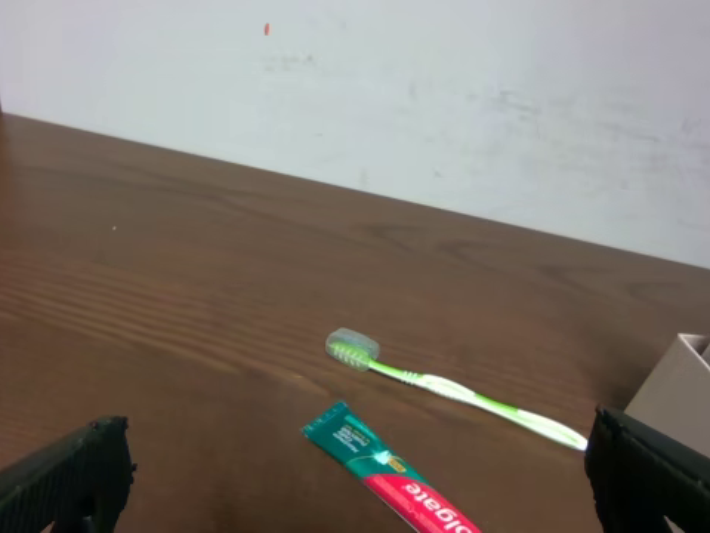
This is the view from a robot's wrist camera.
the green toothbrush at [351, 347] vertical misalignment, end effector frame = 137 mm down
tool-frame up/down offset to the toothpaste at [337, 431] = 145 mm down
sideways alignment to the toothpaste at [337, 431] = 6 mm left
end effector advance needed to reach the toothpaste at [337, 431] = 146 mm
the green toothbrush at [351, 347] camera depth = 355 mm
